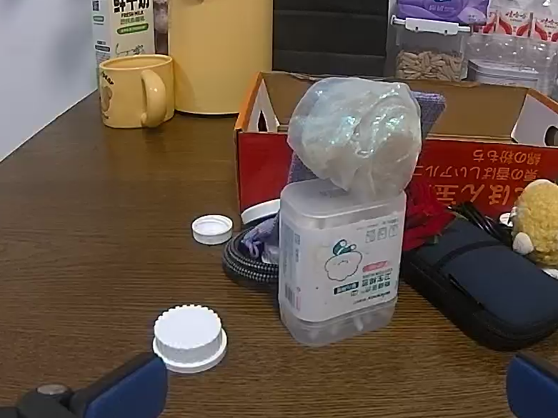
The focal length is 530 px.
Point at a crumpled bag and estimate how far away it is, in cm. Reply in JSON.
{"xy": [356, 138], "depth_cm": 23.6}
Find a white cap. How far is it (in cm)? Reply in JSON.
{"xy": [190, 338], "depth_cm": 26.4}
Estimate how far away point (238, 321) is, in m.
0.304
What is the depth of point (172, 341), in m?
0.261
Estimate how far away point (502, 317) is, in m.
0.282
